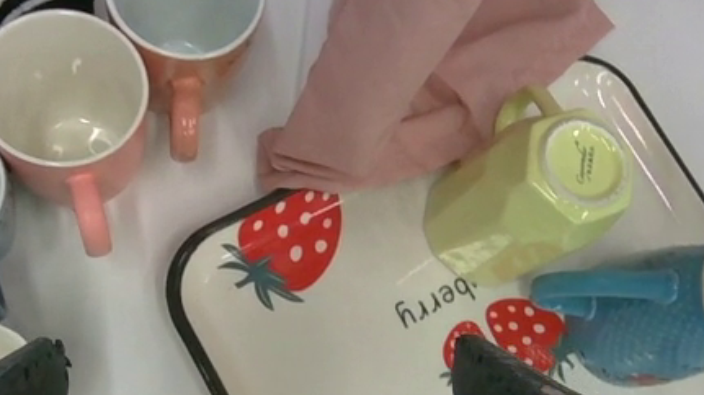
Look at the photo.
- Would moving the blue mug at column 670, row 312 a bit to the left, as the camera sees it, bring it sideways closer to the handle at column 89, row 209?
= yes
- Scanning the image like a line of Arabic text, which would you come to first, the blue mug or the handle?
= the blue mug
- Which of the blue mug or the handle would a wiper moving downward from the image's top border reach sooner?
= the handle
